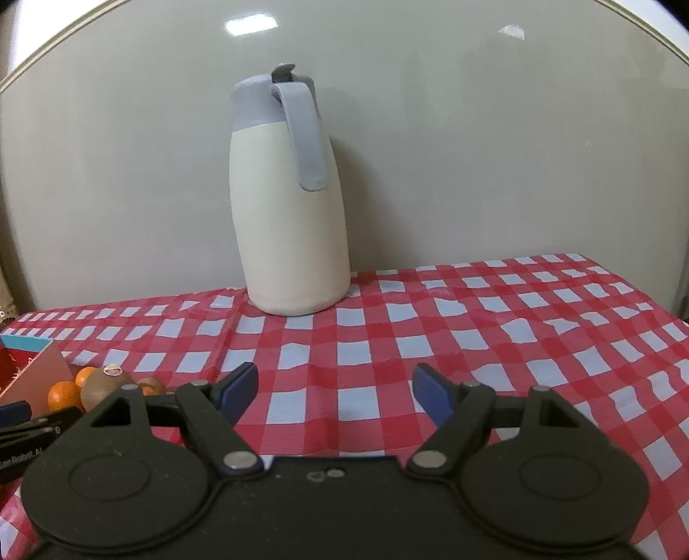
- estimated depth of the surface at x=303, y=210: 31.1 cm.
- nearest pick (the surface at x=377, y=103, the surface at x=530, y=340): The surface at x=530, y=340.
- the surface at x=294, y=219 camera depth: 31.3 cm.
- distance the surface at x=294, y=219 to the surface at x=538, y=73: 45.1 cm.
